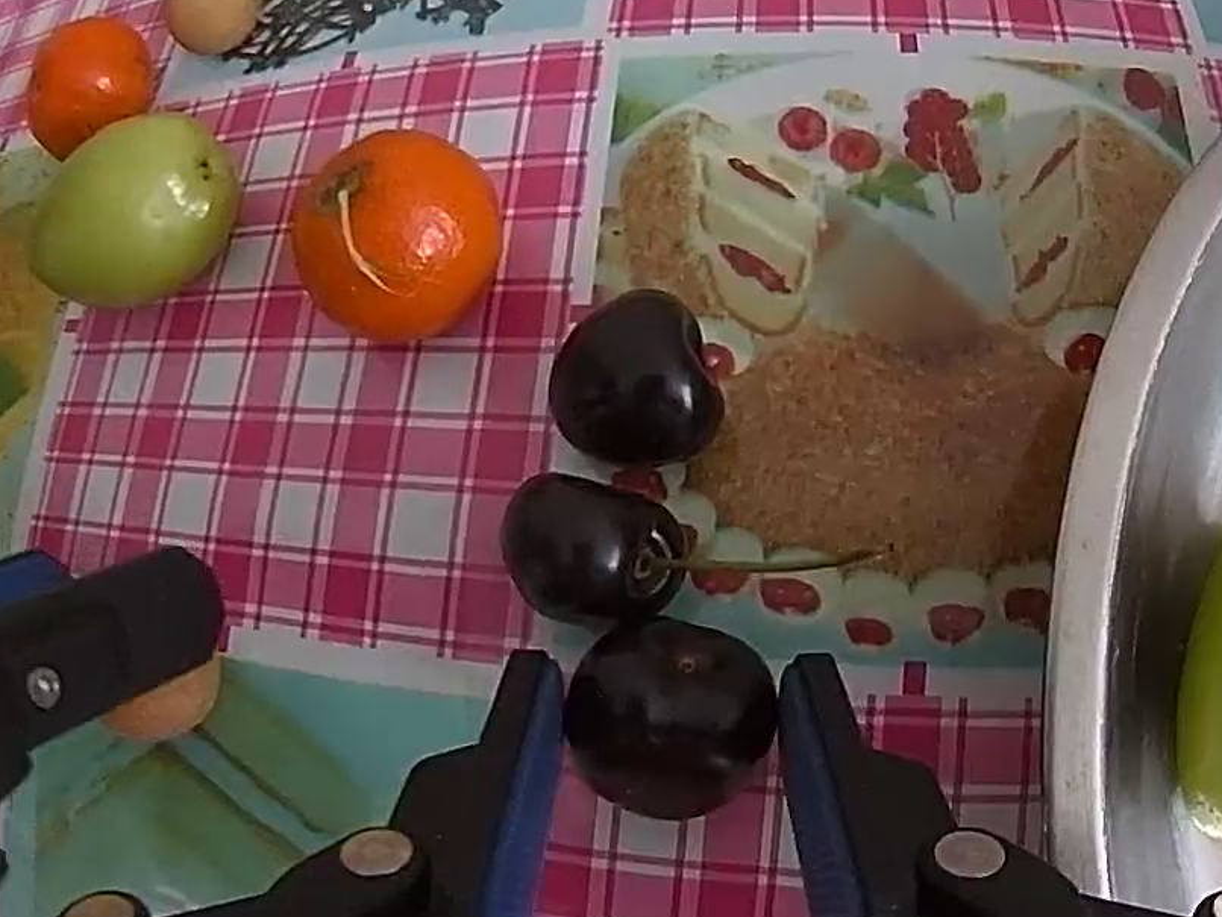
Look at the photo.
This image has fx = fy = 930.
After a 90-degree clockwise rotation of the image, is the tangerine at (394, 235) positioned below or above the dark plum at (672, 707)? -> above
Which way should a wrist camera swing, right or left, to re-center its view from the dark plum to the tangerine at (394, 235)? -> left
